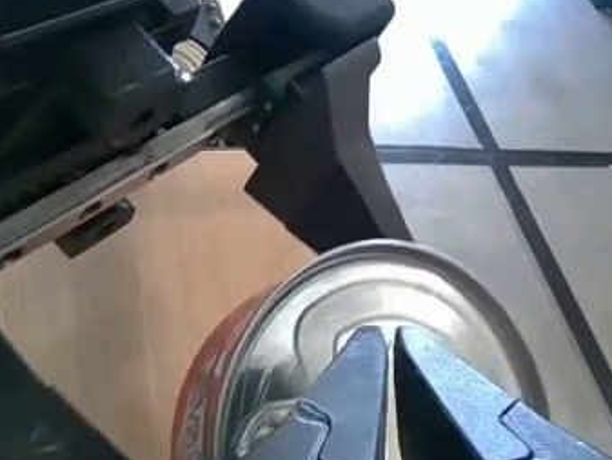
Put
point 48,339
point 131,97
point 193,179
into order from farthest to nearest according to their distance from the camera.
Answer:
point 193,179, point 48,339, point 131,97

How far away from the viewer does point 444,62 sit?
2140 millimetres

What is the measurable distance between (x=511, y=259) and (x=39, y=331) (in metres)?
1.597

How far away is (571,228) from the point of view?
1796 millimetres

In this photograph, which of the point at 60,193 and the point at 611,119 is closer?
the point at 60,193

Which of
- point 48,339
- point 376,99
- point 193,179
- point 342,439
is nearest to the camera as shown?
point 342,439

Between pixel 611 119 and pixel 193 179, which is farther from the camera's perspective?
pixel 611 119

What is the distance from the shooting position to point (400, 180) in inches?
67.64

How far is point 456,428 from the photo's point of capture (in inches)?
2.61

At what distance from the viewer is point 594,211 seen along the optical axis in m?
1.876

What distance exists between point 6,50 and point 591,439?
1545mm

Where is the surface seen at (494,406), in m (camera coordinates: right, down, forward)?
(0.023, 0.022, 0.070)

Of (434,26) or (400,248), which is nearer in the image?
(400,248)

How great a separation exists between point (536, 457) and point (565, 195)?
201.4cm

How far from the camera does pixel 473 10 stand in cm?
242.8

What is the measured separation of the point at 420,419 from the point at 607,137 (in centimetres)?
236.6

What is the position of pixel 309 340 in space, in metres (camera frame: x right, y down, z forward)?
(0.001, 0.023, 0.123)

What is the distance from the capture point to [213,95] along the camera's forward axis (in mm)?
163

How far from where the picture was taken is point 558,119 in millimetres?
2116

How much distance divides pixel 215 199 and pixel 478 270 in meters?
1.441

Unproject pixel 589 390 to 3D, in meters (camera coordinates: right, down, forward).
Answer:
(0.729, 0.411, 1.442)

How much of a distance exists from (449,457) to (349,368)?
0.76 inches

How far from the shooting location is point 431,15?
2.318m
